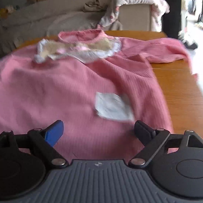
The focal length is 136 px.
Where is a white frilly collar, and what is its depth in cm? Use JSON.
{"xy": [78, 49], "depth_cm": 31.2}
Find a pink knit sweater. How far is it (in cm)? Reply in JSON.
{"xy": [53, 83], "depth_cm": 20.0}
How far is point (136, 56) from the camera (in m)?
0.257
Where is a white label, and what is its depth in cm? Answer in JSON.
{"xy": [113, 107], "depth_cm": 18.0}
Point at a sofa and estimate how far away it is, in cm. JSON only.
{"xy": [64, 16], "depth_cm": 120.5}
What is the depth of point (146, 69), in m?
0.226
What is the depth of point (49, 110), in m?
0.177
